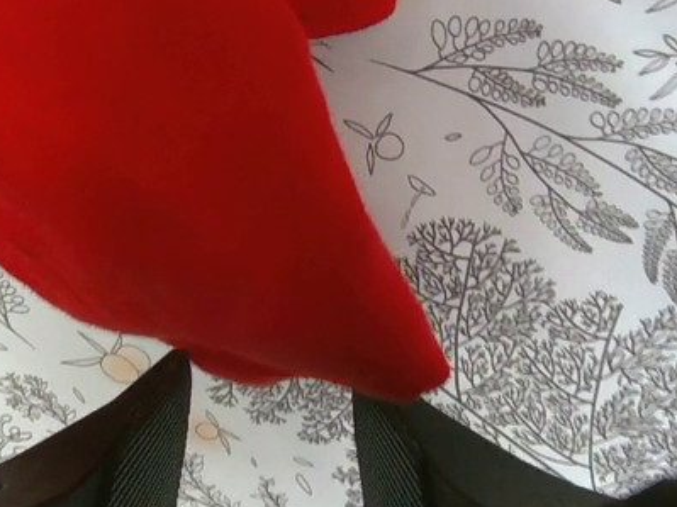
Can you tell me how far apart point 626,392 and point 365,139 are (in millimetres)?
90

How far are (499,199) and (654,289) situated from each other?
4.1 centimetres

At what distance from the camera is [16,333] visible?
6.60 inches

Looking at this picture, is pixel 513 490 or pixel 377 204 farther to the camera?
pixel 377 204

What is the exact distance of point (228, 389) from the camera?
0.172 metres

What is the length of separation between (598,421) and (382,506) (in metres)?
0.089

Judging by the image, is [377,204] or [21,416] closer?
[377,204]

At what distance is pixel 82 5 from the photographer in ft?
0.268

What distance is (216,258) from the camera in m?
0.093

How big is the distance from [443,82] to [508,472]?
73 millimetres

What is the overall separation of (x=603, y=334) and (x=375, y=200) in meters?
0.061

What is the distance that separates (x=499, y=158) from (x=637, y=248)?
3.6 cm

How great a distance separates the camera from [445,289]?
0.497 feet

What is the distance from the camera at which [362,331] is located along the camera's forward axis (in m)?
0.102

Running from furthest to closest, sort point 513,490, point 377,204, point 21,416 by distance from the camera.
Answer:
point 21,416
point 377,204
point 513,490

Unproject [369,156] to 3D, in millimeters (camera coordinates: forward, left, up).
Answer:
(135, -6, 19)

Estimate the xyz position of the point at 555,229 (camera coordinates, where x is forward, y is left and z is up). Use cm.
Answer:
(14.2, -4.4, 0.5)

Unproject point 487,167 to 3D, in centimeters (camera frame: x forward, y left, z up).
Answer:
(13.5, -2.9, 1.7)

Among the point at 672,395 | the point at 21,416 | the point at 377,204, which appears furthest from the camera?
the point at 21,416

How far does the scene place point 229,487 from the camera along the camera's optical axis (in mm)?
195

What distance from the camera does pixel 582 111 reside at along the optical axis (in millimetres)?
128

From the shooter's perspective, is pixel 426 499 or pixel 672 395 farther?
pixel 672 395

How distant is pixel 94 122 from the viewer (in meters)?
0.085
